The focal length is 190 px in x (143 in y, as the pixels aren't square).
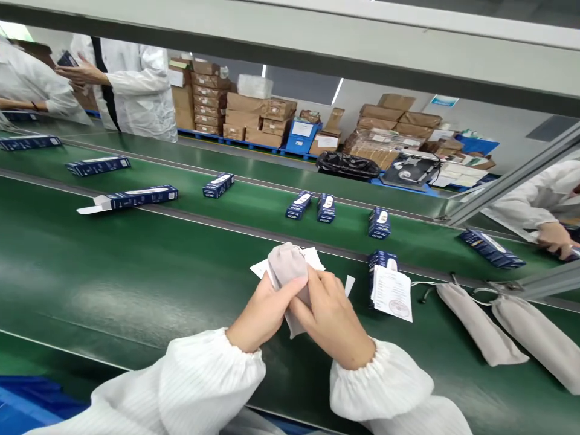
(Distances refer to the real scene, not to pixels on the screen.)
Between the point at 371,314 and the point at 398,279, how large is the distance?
0.378ft

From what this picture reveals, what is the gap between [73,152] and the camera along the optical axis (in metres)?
0.772

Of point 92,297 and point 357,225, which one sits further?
point 357,225

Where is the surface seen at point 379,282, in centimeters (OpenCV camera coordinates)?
(18.1, 17.6, 39.9)

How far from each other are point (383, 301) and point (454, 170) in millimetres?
4401

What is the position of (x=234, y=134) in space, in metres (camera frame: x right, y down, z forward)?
(-0.951, -1.868, 3.195)

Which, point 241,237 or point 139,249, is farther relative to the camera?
point 241,237

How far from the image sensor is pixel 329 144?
3.214m

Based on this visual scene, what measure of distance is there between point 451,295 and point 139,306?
61.5 centimetres

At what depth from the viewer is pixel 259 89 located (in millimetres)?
2734

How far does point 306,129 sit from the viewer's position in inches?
120.86

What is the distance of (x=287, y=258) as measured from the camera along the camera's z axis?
0.895 feet

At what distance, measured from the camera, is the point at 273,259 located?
0.278 meters

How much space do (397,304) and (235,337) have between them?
30.3 cm

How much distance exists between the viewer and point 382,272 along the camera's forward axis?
1.380 ft

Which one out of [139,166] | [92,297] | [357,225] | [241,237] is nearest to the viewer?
[92,297]

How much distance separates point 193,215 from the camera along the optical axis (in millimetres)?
513

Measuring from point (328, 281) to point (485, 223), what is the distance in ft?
3.738

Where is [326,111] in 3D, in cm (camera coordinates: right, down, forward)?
(64.1, -254.2, 352.4)

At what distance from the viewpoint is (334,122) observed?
353.2cm

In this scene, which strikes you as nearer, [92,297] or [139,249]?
[92,297]

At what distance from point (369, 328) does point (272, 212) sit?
452 mm

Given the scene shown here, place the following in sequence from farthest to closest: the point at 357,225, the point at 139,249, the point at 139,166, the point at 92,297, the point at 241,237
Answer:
the point at 139,166 > the point at 357,225 > the point at 241,237 > the point at 139,249 > the point at 92,297
